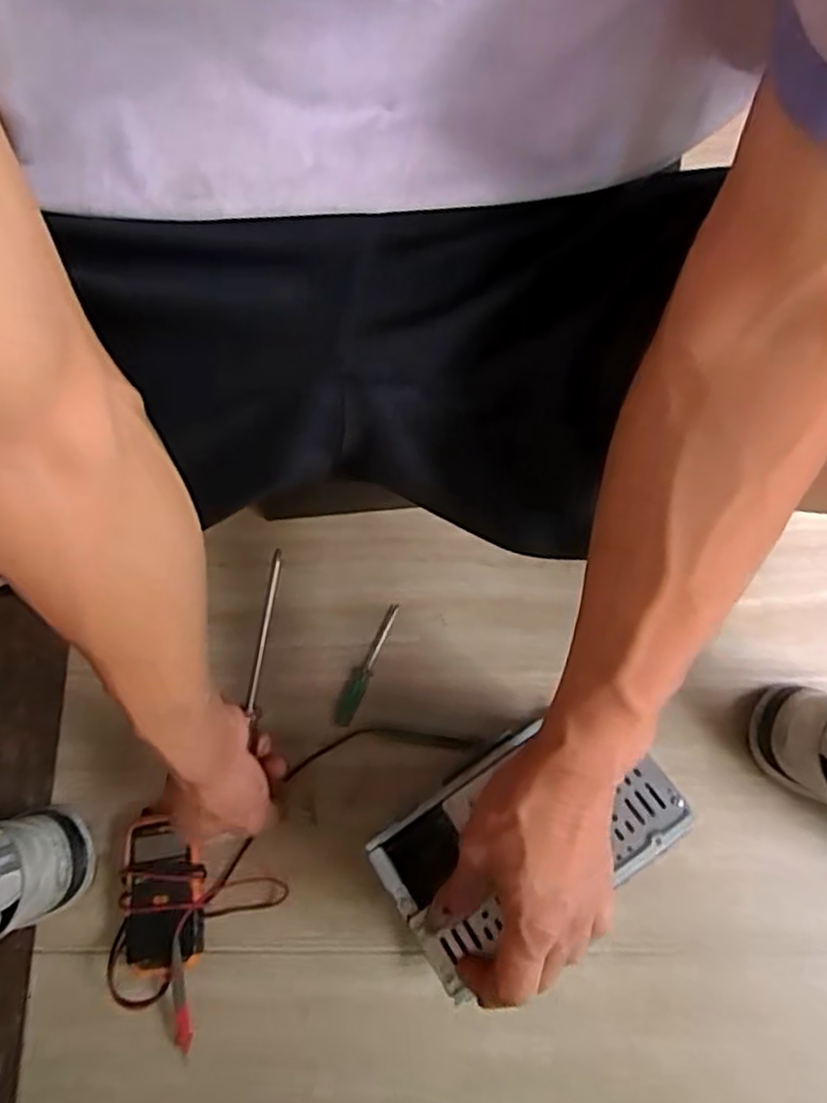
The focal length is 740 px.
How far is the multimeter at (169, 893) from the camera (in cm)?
60.1
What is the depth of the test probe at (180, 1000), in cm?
57.0
